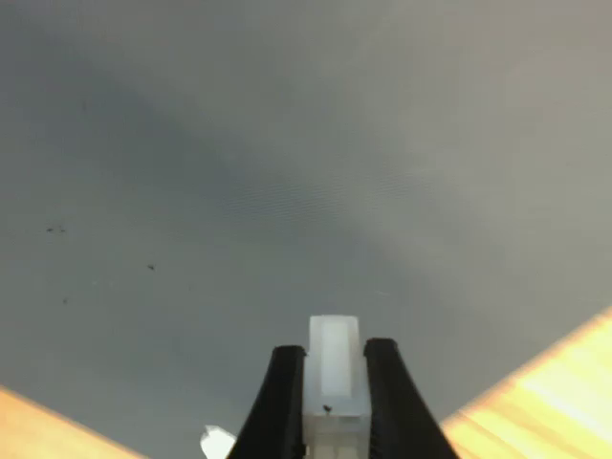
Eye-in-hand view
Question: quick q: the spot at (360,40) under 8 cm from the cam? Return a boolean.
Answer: false

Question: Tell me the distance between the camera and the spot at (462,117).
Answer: 14.7 cm

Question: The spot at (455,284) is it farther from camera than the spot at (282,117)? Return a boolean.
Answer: true

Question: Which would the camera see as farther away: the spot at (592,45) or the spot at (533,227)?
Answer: the spot at (533,227)

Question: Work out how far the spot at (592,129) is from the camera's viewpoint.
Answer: 14.8 cm

